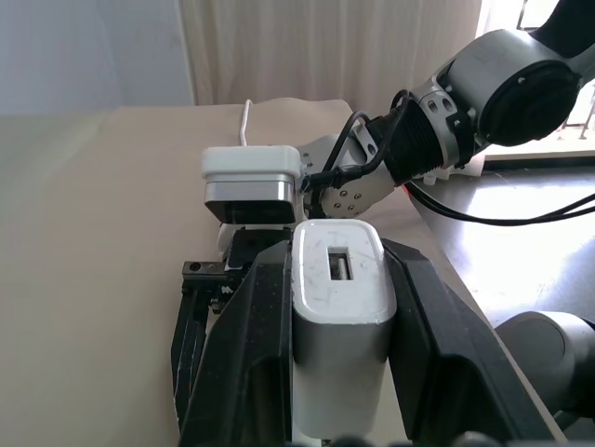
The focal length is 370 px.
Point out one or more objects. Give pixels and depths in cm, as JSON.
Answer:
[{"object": "white charger", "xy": [341, 326], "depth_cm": 7.1}]

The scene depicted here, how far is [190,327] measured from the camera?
0.18 meters

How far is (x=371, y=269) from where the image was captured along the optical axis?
81 millimetres

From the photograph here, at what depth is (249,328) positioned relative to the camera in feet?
0.21

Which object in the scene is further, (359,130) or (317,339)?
(359,130)

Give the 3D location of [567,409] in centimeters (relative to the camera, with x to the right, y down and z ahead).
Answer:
(24.0, 16.4, 32.3)

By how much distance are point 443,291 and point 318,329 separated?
1.01 inches

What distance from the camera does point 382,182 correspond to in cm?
26.9

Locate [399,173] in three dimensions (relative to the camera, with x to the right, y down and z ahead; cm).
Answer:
(7.4, -3.7, 26.8)

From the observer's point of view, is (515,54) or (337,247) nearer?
(337,247)

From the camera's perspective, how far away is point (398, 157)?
0.858 ft

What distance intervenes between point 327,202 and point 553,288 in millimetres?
1254

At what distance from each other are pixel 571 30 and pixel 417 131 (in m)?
0.11

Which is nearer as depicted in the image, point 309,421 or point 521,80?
point 309,421

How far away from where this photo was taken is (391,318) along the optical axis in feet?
0.24

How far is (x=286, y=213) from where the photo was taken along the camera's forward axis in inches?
7.04

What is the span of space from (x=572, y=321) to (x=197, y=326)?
1.155ft

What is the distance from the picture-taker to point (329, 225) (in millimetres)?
94
